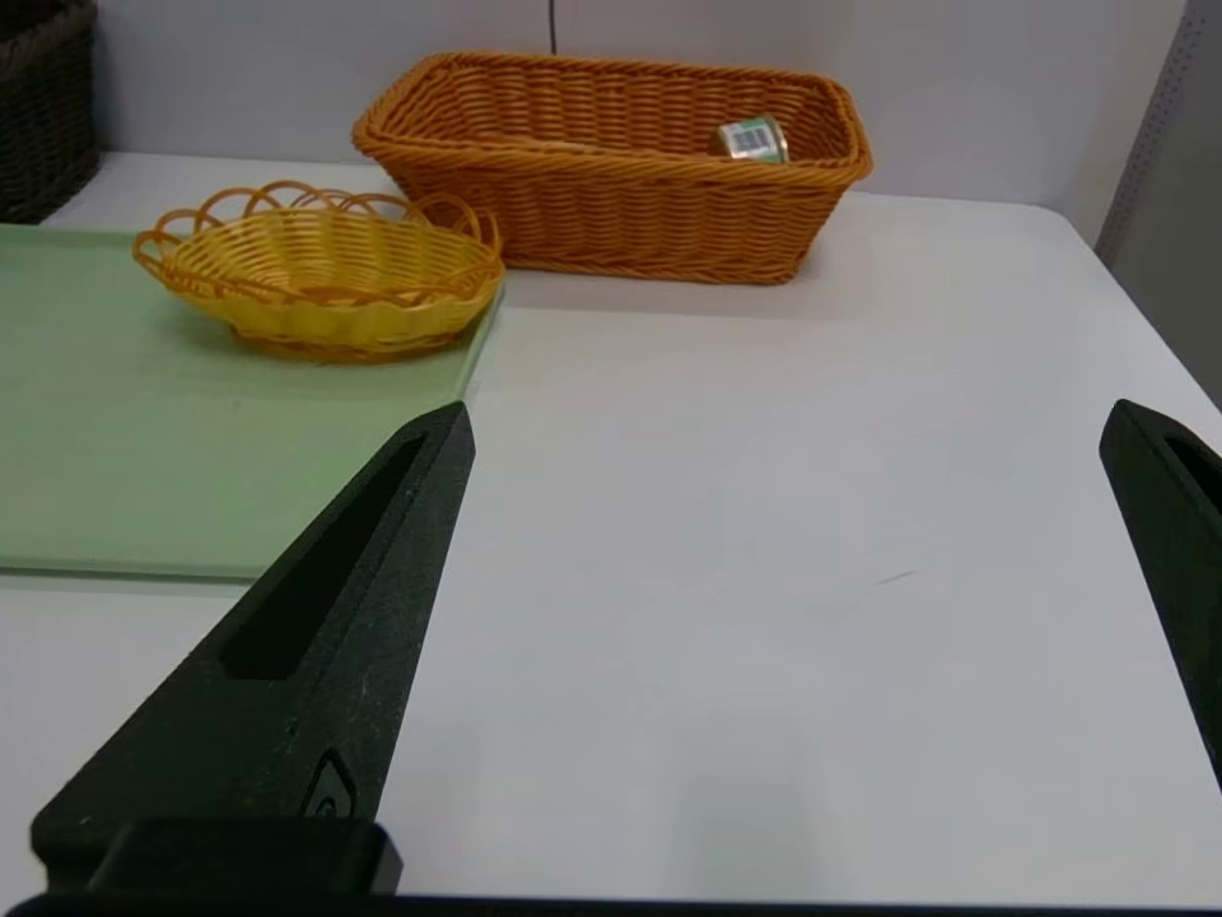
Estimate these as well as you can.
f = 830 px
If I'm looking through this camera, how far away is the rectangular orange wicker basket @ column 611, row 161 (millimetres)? Roughly 438 millimetres.
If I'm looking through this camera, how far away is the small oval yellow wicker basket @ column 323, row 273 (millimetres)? Roughly 462 millimetres.
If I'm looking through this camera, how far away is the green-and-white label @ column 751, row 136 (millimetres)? Roughly 524 millimetres.
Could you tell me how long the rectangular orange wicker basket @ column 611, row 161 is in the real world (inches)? Roughly 10.5 inches.
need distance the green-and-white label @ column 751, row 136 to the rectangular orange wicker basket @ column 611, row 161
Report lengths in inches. Roughly 4.9 inches.
